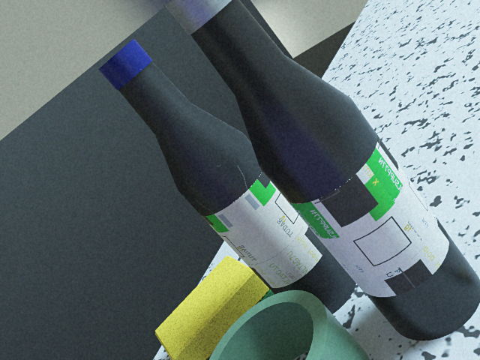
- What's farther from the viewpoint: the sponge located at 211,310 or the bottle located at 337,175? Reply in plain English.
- Of the pair the sponge located at 211,310 and the bottle located at 337,175, the one farther out is the sponge.
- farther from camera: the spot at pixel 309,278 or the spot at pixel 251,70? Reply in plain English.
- Between the spot at pixel 309,278 and the spot at pixel 251,70, the object deeper in the scene is the spot at pixel 309,278.
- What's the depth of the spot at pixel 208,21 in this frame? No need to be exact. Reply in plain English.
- The spot at pixel 208,21 sits 22 centimetres from the camera.
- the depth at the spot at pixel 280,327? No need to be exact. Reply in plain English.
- From the lens, the spot at pixel 280,327 is about 33 centimetres away.
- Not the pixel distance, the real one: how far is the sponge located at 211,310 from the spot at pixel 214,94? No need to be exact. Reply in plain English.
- In the real scene, the sponge located at 211,310 and the spot at pixel 214,94 are separated by 68 centimetres, point to point.
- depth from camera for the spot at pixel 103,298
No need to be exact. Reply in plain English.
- Seen from the camera, the spot at pixel 103,298 lies at a depth of 74 centimetres.
